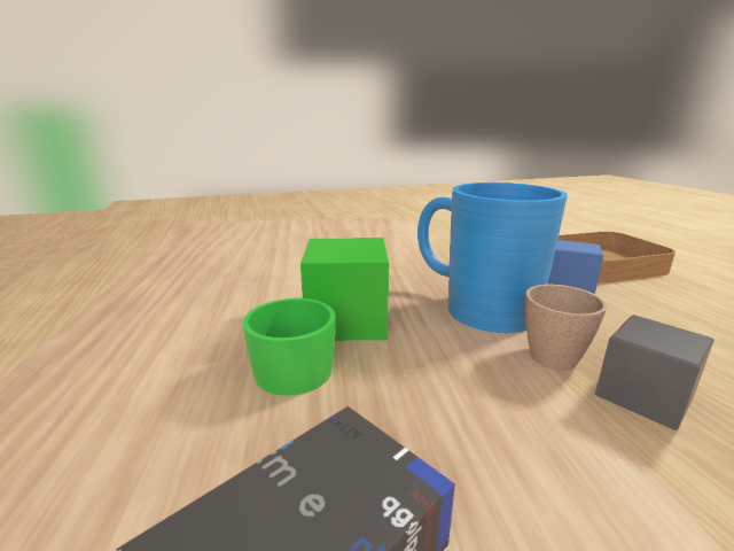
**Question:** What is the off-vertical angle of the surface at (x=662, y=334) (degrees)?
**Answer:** 90 deg

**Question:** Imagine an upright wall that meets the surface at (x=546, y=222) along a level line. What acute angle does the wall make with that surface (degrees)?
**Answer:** 2 deg

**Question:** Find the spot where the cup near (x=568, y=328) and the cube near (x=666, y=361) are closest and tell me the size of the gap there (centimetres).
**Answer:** 1.0cm

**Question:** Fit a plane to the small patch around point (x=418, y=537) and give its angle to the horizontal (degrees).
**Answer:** 90 deg

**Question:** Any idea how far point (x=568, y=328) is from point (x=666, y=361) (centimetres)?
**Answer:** 4.8cm

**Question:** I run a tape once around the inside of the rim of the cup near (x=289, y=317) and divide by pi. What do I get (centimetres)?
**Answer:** 4.7cm

